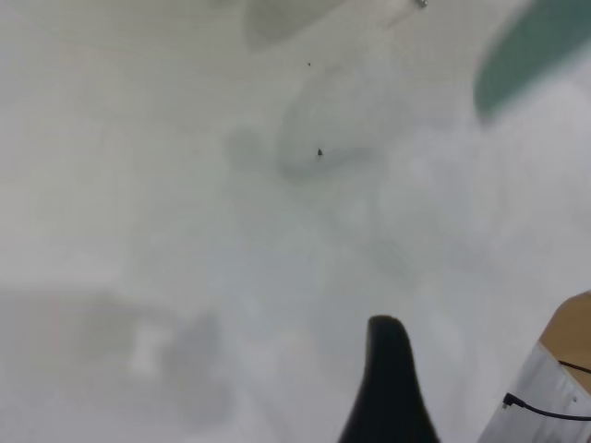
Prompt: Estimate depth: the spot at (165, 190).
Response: 361 millimetres

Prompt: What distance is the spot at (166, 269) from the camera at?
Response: 356 millimetres

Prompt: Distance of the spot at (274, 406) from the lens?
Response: 377 millimetres

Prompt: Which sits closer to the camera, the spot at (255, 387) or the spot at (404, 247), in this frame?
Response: the spot at (255, 387)

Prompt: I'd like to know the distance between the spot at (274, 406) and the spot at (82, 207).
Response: 177 millimetres

